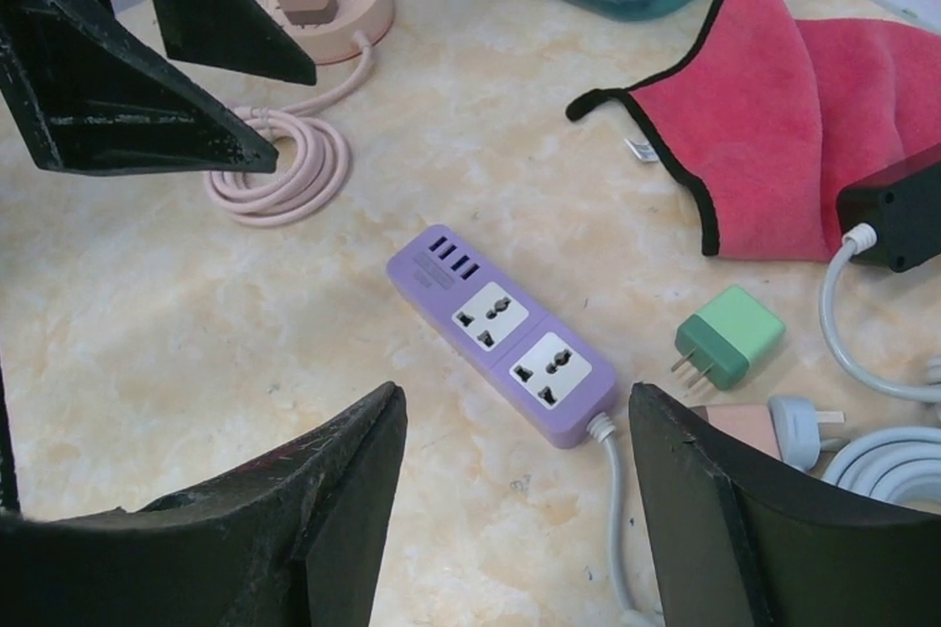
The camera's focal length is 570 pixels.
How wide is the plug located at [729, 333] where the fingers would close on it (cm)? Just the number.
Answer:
5.0
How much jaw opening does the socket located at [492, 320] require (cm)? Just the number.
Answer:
5.1
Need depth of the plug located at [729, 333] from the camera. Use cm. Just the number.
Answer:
30.6
